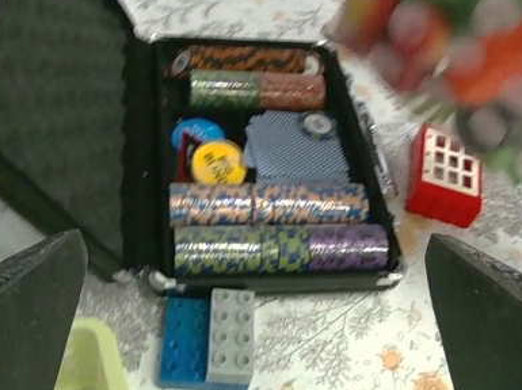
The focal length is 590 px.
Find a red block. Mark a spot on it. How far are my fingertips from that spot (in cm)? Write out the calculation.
Where the fingertips would meet: at (253, 246), depth ~ 14.9 cm
Red block: at (444, 197), depth ~ 54.6 cm
Ahead = object depth - fingertip depth = 54.6 - 14.9 = 39.7 cm
Right of the fingertips ~ 17.3 cm
Down from the fingertips ~ 0.4 cm
Distance = sqrt(ahead**2 + right**2 + down**2) = sqrt(39.7**2 + 17.3**2 + 0.4**2) = 43.3 cm
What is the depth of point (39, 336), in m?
0.12
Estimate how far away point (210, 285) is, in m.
0.44
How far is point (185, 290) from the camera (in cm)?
44.1
